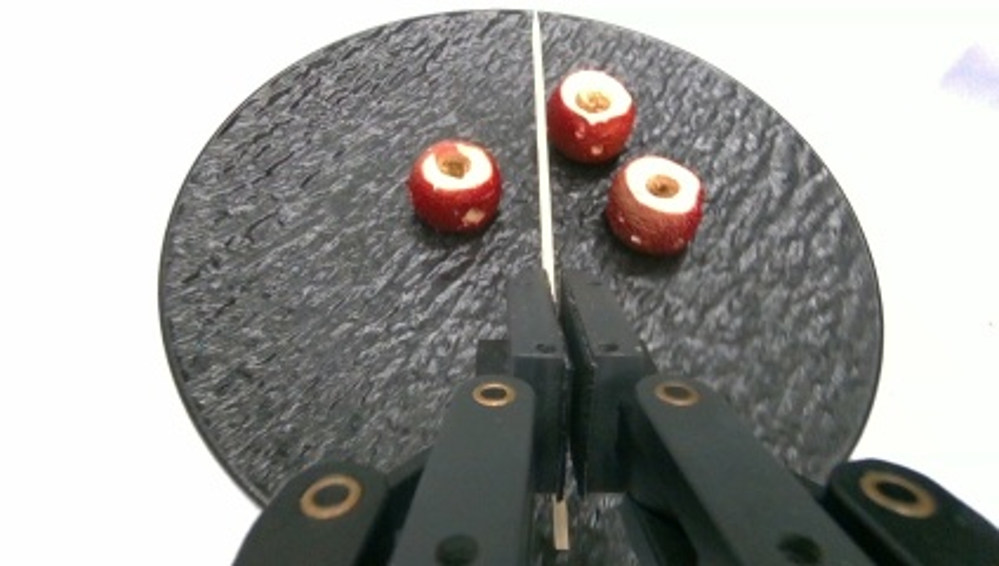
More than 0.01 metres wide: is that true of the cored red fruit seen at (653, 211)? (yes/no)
yes
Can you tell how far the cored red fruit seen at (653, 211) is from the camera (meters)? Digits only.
0.149
